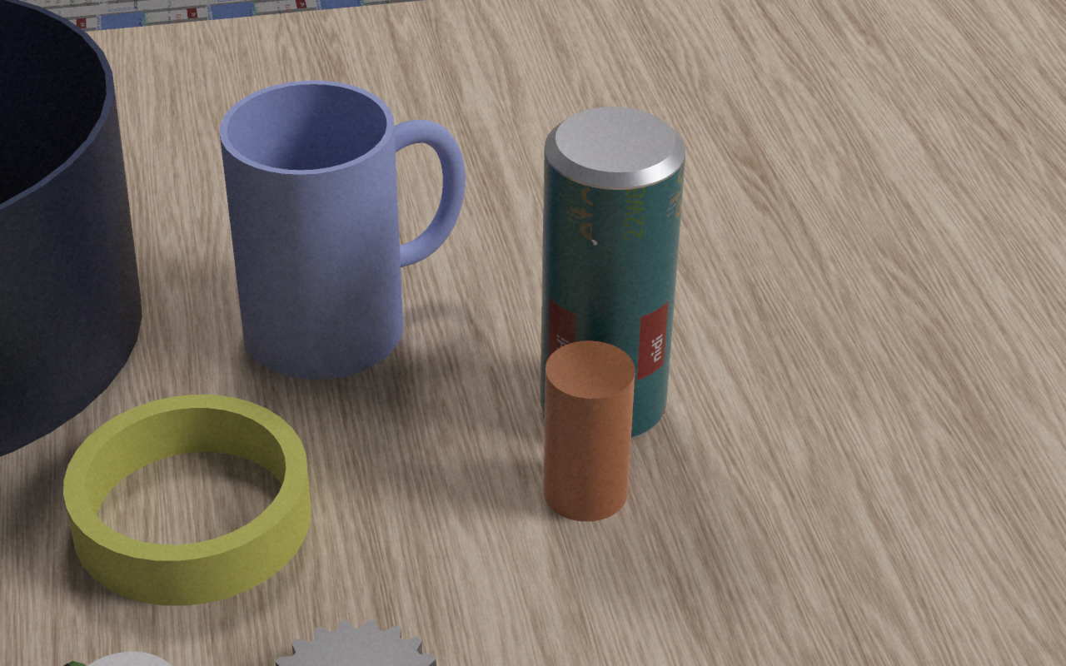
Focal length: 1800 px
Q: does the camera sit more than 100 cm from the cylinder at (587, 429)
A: Nope
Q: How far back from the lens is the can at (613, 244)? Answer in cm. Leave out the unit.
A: 67.3
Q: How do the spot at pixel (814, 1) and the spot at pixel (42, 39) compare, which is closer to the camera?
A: spot at pixel (42, 39)
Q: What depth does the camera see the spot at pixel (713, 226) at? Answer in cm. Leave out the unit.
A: 86.2
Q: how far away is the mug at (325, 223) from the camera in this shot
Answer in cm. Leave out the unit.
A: 72.1
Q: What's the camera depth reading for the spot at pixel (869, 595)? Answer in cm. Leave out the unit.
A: 67.8
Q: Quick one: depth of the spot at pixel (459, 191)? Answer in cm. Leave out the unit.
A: 78.9
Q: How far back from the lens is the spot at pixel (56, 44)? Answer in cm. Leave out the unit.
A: 78.8
